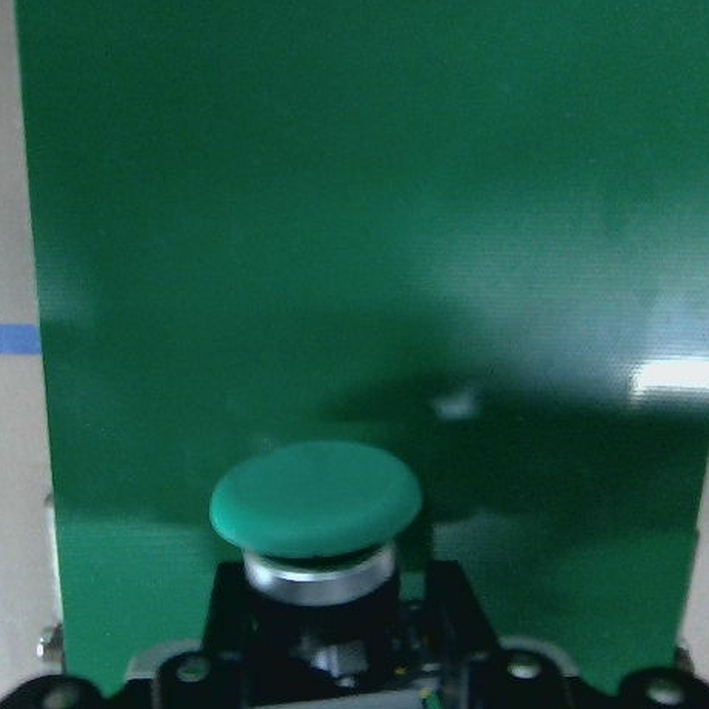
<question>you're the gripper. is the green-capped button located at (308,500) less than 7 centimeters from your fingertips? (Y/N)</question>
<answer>Y</answer>
